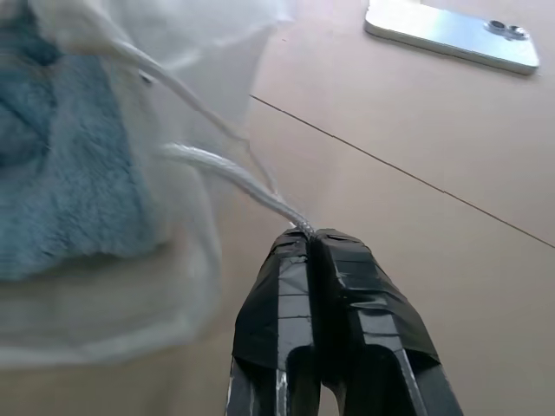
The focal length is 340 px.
<question>what depth is the spot at pixel (69, 239) at
I need it in inches. Roughly is fine. Just the number.</question>
<answer>4</answer>
<question>Distance between the spot at pixel (69, 239) and the spot at pixel (262, 125) please
I need it in inches. Roughly is fine. Just the number.</question>
<answer>6</answer>
<question>What's the distance from my viewpoint to the spot at pixel (262, 125), in inches? Roughly is fine. Just the number.</question>
<answer>9</answer>
<question>For the spot at pixel (527, 42) and the spot at pixel (479, 233), whose distance to the camera is larger?</question>
<answer>spot at pixel (527, 42)</answer>
<question>Tell me which of the spot at pixel (130, 252) and the spot at pixel (283, 293) sits nearer to the lens.</question>
<answer>spot at pixel (283, 293)</answer>
<question>What's the z-distance of the spot at pixel (485, 76) from the camera, in inches? Roughly is fine. Just the number.</question>
<answer>12</answer>
